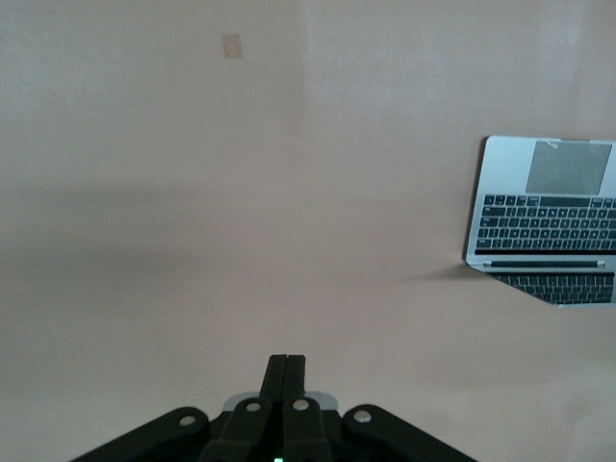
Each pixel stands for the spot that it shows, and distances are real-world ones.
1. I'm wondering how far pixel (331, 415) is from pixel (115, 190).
51.4cm
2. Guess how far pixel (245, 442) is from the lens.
9.7cm
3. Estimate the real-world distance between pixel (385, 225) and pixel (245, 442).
51.9cm
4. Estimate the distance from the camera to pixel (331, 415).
12.0cm
